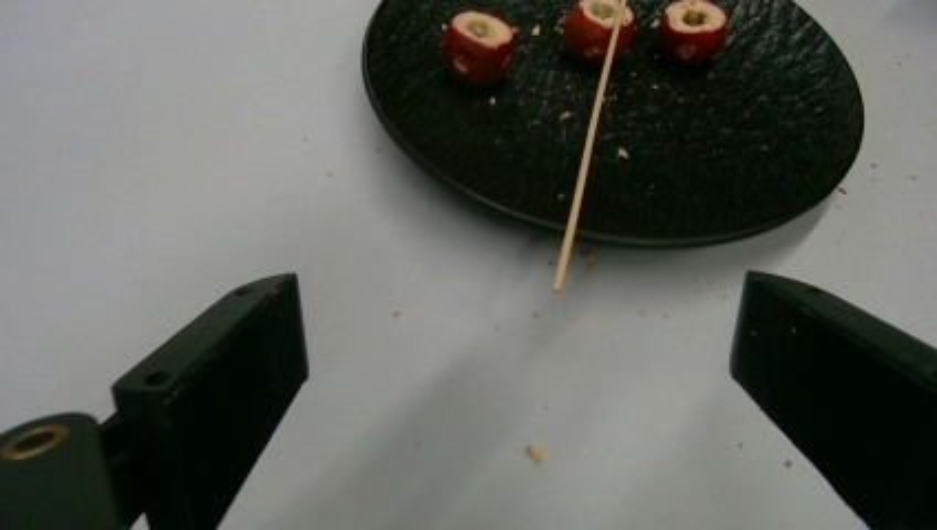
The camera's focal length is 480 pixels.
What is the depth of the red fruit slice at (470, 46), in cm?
19.9
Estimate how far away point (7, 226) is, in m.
0.18
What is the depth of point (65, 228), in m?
0.18
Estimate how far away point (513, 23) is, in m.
0.23
